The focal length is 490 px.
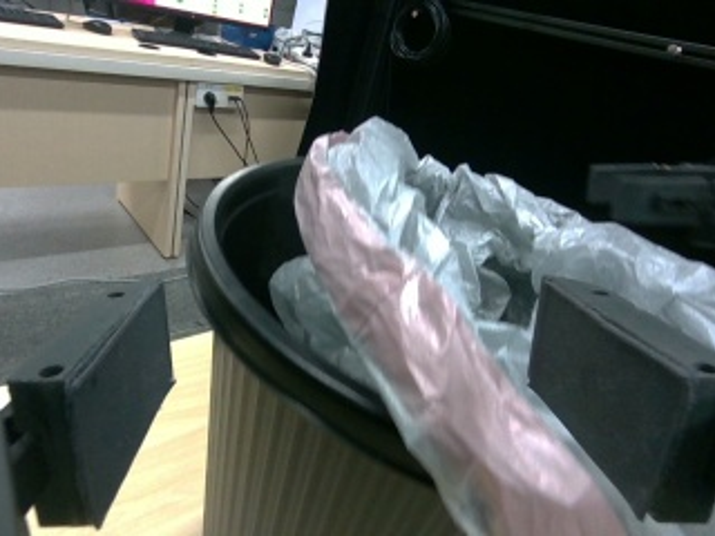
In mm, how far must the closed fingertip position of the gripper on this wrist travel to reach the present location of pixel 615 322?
53

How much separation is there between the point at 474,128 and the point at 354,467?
1.32 metres

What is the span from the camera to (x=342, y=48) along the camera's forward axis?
140.2cm

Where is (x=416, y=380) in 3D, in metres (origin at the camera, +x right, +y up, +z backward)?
(0.015, -0.030, -0.131)

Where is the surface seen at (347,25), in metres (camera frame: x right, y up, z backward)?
(-0.031, 0.689, -1.376)

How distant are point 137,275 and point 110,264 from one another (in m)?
0.12

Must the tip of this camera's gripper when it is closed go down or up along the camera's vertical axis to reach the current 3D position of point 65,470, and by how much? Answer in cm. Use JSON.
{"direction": "down", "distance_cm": 2.1}

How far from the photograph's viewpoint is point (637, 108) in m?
1.11

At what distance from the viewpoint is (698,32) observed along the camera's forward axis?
103.6cm

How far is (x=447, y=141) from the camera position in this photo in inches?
56.12

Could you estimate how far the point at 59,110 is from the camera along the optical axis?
131.4 centimetres

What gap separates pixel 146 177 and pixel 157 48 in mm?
419

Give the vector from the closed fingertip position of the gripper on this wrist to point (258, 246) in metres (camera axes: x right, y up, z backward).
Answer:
(-0.054, 0.019, -0.151)

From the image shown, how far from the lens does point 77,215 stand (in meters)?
1.91

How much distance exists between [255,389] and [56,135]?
1505 mm

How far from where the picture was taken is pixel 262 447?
18.2 centimetres

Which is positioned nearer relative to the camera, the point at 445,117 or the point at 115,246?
the point at 445,117

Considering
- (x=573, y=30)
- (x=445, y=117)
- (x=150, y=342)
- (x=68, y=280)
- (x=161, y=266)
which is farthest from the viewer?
(x=161, y=266)

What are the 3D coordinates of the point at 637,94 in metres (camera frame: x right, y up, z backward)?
(0.604, 0.376, -1.105)

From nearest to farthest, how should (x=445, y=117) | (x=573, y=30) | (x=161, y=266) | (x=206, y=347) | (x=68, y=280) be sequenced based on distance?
(x=206, y=347) → (x=573, y=30) → (x=445, y=117) → (x=68, y=280) → (x=161, y=266)

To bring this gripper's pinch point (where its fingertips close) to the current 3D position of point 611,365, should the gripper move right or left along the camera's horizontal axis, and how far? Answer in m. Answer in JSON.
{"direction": "right", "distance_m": 0.042}

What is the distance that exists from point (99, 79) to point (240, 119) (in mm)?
478

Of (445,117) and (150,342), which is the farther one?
(445,117)

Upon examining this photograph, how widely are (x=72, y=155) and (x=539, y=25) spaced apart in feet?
4.41

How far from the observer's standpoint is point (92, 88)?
1.34 meters

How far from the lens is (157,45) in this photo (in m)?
1.50

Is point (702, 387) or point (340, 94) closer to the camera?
point (702, 387)
